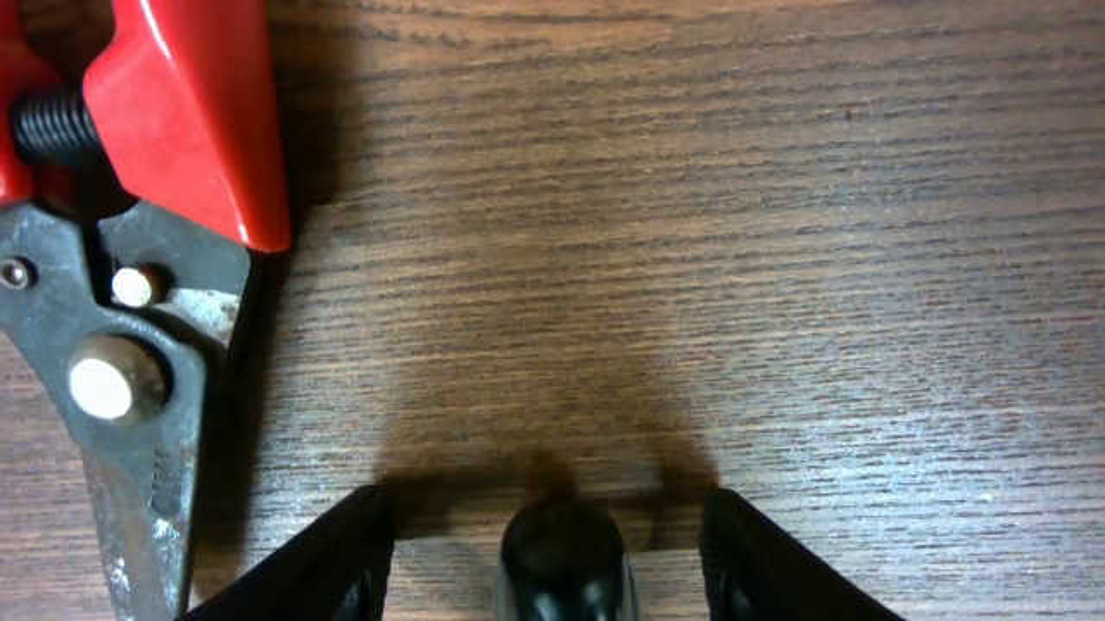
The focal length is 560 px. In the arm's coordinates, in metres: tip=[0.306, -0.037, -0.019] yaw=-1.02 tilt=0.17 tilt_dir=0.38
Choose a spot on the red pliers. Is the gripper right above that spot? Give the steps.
Red pliers: pixel (125, 285)
Where the gripper would land: (546, 513)
Offset right in the picture ~ -0.055 m
Offset up in the picture ~ 0.042 m
Picture right, in the arm's axes = (cos(yaw), sin(yaw)) = (cos(-1.02), sin(-1.02)) = (0.523, -0.852)
Picture up, in the arm's axes = (-sin(yaw), cos(yaw)) = (0.852, 0.523)
Move = offset right * picture right + offset up * picture up = -0.055 * (0.523, -0.852) + 0.042 * (0.852, 0.523) = (0.007, 0.069) m
Target = tip + move = (0.306, -0.037) + (0.007, 0.069) = (0.313, 0.032) m
Length of the move = sqrt(0.007**2 + 0.069**2) = 0.069 m
Lined up (within 0.02 m)? 0.069 >= 0.02, so no
